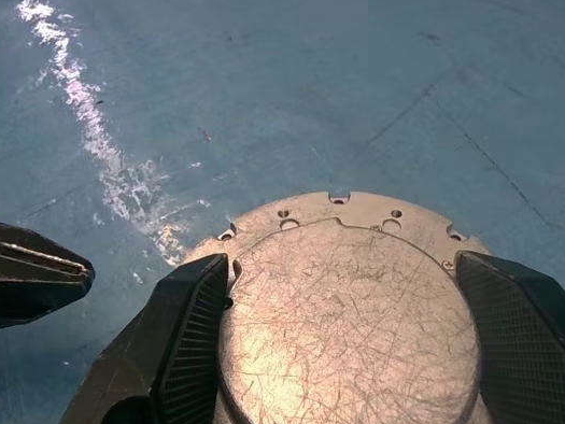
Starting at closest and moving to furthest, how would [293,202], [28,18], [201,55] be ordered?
[293,202] → [201,55] → [28,18]

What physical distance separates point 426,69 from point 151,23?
0.172m

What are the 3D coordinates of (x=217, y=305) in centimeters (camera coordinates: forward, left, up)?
(9.3, 1.4, -2.0)

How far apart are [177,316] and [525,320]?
6.1 cm

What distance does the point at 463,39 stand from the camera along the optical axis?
9.59 inches

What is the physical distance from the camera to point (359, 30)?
0.834 feet

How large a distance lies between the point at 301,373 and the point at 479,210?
11.2 cm

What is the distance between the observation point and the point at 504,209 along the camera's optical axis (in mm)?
161

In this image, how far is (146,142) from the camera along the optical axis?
0.197 m

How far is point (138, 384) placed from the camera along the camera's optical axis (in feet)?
0.199

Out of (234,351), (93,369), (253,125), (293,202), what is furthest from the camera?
(253,125)

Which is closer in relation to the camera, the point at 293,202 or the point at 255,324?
the point at 255,324

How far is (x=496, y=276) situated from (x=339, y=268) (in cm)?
3.3

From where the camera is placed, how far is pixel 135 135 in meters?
0.201

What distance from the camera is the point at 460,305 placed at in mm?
90

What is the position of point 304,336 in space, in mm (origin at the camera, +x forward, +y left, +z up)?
(87, -5, -26)

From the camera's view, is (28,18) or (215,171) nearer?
(215,171)

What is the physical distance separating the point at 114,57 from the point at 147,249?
144mm

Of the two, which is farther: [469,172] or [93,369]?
[469,172]

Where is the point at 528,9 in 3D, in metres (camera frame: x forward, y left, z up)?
(0.262, -0.155, 0.127)

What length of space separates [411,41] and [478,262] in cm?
19.1

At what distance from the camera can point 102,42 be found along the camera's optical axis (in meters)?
0.260

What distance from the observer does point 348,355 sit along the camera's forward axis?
83 millimetres
